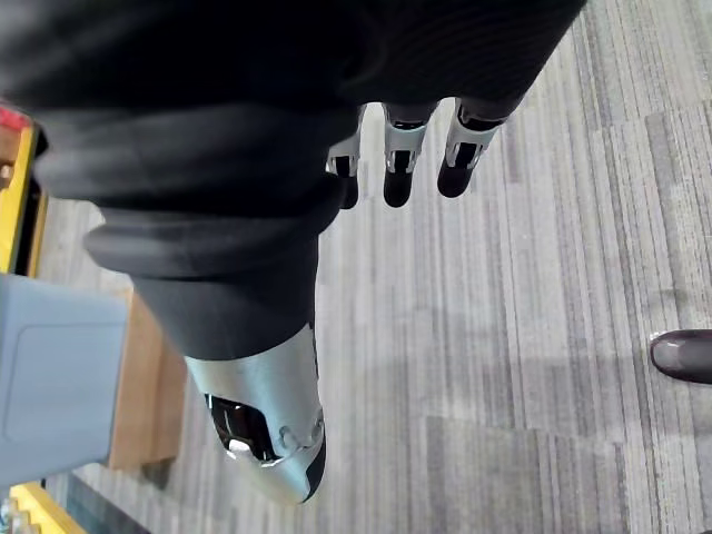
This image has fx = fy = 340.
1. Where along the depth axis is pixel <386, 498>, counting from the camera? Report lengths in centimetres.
66.4 cm.
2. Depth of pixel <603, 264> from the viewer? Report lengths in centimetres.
53.2 cm.
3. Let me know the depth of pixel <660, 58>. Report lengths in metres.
0.530 m.
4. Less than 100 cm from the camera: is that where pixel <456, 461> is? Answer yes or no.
Yes.
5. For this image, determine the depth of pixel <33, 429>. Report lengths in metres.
0.821 m.
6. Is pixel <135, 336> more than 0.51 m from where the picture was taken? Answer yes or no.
Yes.
